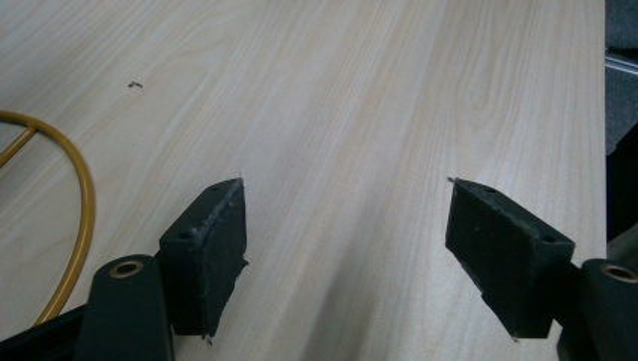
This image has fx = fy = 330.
Q: Less than 100 millimeters between the lens and the point at (483, 170)? Reply YES or NO.
A: NO.
Q: Find the distance between the point at (483, 170) and the point at (604, 68).
A: 121 millimeters.
Q: Am I right that the point at (337, 142) is closer to the camera than the point at (468, 337), or not? Reply YES or NO.
A: NO.
Q: How far are the point at (244, 23) and the point at (485, 69) from each other?
A: 159 millimeters.
